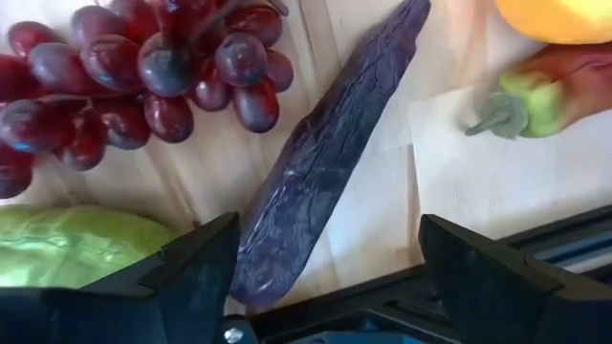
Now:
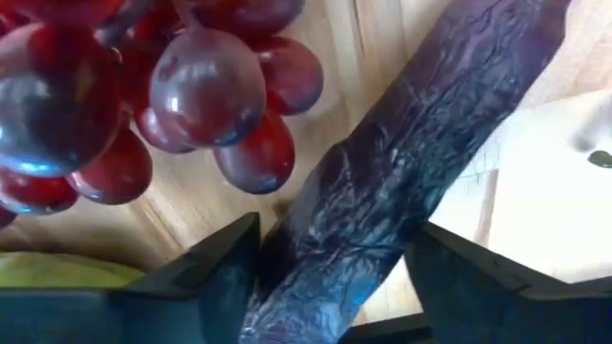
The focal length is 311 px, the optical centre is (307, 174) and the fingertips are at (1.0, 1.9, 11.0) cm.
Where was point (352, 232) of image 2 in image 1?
[316, 158]
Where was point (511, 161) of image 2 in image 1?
[418, 137]
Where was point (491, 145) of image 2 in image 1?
[403, 124]
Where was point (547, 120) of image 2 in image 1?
[433, 108]
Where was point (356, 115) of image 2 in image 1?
[314, 100]
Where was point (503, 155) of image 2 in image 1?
[413, 133]
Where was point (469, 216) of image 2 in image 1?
[401, 181]
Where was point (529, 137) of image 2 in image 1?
[425, 119]
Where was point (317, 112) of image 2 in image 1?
[290, 102]
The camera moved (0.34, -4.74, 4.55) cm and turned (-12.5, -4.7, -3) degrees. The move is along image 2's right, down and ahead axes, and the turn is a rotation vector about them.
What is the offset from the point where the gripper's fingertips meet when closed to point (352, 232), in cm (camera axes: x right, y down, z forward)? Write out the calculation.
Match in image 1: (316, 158)
Lens distortion: small
With the camera's turn undone = (316, 158) rotated by (12.5, 4.7, 3) degrees = (345, 89)
Parallax in y = 89 − 232 = -143 px
Pixels from centre = 89 − 174 = -85 px
Depth = (focal length × move down − pixels from centre × move ahead) ÷ parallax = (311 × (-4.74) − (-85) × 4.55) ÷ (-143) = (-1474.14 − (-386.75)) ÷ (-143) = -1087.39 ÷ (-143) = 7.6 cm
Right of the camera = (x − centre x) × depth ÷ focal length = (352 − 307) × 7.6 ÷ 311 = 1.1 cm
Down from the camera = (y − centre y) × depth ÷ focal length = (232 − 174) × 7.6 ÷ 311 = 1.4 cm
Offset = (right, down, depth) − fingertips = (1.1, 1.4, 7.6) − (1.0, 1.9, 11.0) = (0.1, -0.5, -3.4) cm
Between the fingers? maybe
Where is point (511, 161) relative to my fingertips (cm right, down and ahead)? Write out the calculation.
Match in image 1: (418, 137)
Lens distortion: small
With the camera's turn undone = (418, 137) rotated by (12.5, 4.7, 3) degrees = (458, 70)
Parallax in y = 70 − 161 = -91 px
Pixels from centre = 70 − 174 = -104 px
Depth = (focal length × move down − pixels from centre × move ahead) ÷ parallax = (311 × (-4.74) − (-104) × 4.55) ÷ (-91) = (-1474.14 − (-473.2)) ÷ (-91) = -1000.94 ÷ (-91) = 11.0 cm
Right of the camera = (x − centre x) × depth ÷ focal length = (511 − 307) × 11.0 ÷ 311 = 7.2 cm
Down from the camera = (y − centre y) × depth ÷ focal length = (161 − 174) × 11.0 ÷ 311 = -0.5 cm
Offset = (right, down, depth) − fingertips = (7.2, -0.5, 11.0) − (1.0, 1.9, 11.0) = (6.2, -2.4, 0.0) cm
Between the fingers? no
